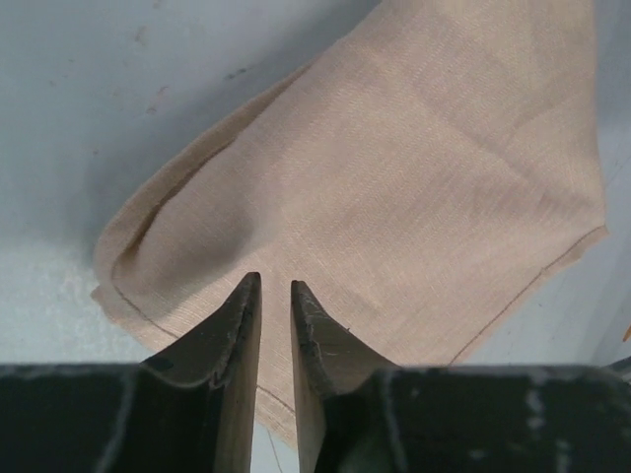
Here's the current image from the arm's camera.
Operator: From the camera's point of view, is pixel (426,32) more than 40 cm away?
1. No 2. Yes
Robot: 1
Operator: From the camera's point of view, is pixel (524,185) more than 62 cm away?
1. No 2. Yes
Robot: 1
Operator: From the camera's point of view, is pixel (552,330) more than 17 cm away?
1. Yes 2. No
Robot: 1
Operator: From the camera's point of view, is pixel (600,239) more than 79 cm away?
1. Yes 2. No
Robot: 2
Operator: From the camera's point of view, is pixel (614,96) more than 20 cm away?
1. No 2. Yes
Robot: 2
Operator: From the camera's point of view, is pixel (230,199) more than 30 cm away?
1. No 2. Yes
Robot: 1
